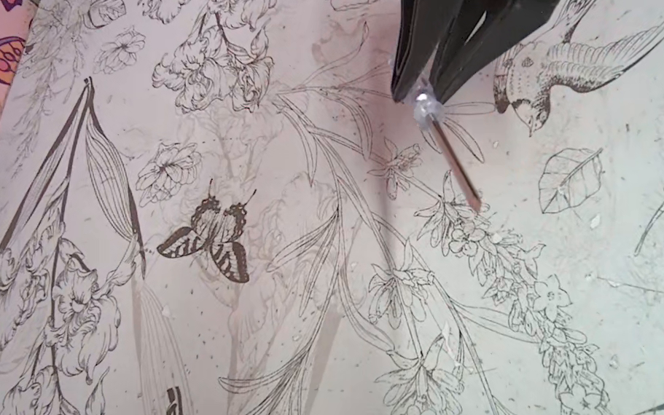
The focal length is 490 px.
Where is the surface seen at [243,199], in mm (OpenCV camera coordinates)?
(-65, -7, 383)

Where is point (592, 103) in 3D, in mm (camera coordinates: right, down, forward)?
(163, -61, 288)

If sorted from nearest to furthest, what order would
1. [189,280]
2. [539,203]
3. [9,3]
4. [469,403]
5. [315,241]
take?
[469,403] → [539,203] → [315,241] → [189,280] → [9,3]

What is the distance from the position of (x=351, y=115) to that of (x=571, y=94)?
0.155m

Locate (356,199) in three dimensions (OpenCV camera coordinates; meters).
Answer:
(0.018, -0.006, 0.338)

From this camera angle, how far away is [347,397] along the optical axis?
293 millimetres

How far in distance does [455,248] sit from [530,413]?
0.305 feet

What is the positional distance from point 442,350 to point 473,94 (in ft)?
0.529

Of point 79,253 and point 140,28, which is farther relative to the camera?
point 140,28

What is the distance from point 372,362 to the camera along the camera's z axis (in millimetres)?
293

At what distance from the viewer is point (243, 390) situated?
0.324 metres

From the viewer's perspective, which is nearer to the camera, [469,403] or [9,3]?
[469,403]

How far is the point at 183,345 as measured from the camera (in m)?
0.357

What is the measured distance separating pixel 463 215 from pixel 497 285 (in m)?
0.046

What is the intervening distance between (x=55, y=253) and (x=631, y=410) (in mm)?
439

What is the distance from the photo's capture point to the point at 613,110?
281 mm

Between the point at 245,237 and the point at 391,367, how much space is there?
142mm

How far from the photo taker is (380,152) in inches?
13.55

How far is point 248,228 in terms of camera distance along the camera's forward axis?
370mm

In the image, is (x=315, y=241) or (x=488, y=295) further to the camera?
(x=315, y=241)

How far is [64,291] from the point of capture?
0.427 metres

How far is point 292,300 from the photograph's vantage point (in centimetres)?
33.2

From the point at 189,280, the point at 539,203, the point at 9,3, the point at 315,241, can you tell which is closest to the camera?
the point at 539,203
